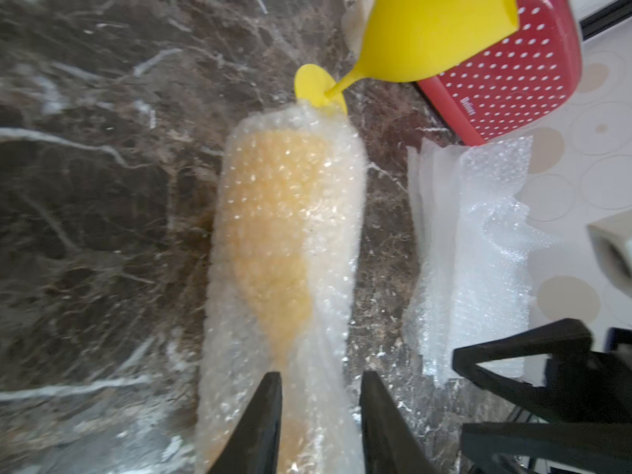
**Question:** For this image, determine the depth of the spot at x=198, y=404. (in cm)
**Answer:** 16.5 cm

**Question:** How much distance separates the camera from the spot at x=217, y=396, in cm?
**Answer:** 14.6 cm

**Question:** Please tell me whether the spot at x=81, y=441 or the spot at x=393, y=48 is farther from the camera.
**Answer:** the spot at x=393, y=48

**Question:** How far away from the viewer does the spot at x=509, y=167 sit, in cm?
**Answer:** 30.7 cm

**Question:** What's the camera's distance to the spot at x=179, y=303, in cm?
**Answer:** 16.7 cm

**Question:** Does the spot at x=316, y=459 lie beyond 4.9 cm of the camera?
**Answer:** yes

